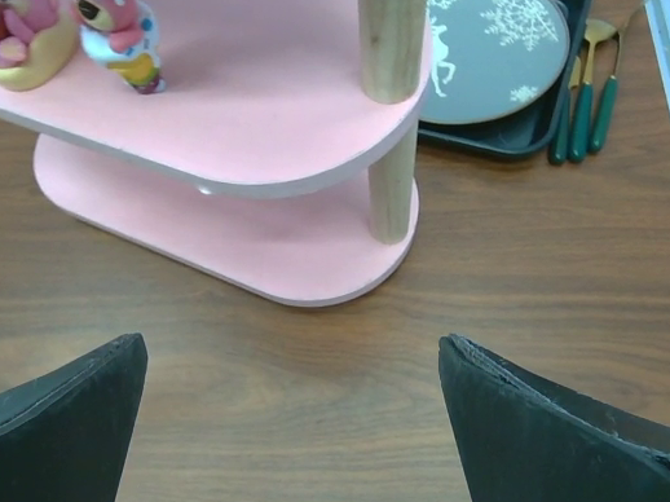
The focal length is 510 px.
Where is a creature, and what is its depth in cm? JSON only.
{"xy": [120, 32], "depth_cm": 24.9}
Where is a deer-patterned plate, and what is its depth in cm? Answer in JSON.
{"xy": [499, 32], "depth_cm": 50.6}
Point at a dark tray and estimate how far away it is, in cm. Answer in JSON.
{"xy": [518, 136], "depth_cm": 46.4}
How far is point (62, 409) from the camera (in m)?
0.097
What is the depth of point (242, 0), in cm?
31.3
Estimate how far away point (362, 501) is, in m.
0.369
